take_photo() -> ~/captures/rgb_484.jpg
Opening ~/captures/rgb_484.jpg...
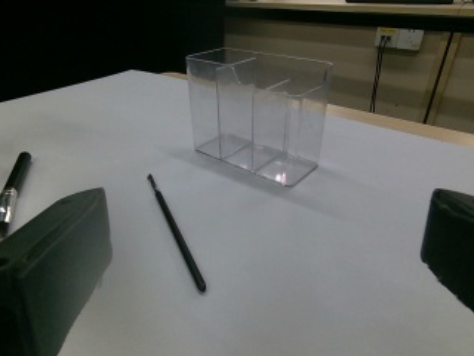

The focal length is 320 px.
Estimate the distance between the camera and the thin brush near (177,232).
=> 23.8 cm
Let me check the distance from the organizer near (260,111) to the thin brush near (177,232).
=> 12.0 cm
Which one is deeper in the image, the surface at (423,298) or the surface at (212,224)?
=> the surface at (212,224)
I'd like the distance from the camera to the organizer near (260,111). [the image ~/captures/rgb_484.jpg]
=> 27.3 cm
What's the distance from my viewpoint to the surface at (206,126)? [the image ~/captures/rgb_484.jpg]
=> 32.8 cm
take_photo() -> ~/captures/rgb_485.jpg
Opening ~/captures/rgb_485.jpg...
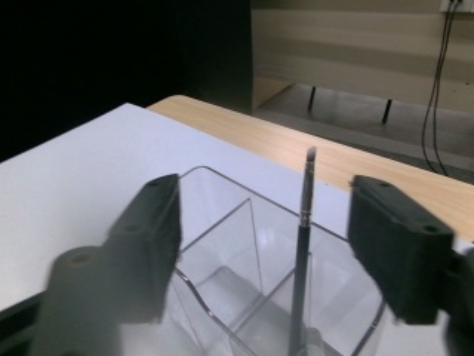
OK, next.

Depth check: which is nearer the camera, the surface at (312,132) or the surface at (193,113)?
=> the surface at (193,113)
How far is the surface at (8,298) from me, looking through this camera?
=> 26.4 cm
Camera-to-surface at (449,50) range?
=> 110.3 cm
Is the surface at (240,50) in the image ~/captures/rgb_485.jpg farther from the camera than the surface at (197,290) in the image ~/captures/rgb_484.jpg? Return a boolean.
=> true
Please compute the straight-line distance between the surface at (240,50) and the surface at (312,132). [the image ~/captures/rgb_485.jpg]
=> 67.3 cm
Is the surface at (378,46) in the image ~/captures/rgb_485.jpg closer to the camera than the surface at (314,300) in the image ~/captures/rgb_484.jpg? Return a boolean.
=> false
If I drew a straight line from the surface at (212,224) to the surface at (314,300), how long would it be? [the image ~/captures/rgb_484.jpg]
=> 9.6 cm
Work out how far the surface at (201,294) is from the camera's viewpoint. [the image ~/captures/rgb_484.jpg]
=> 19.6 cm
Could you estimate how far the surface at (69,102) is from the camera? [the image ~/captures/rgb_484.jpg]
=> 51.1 cm
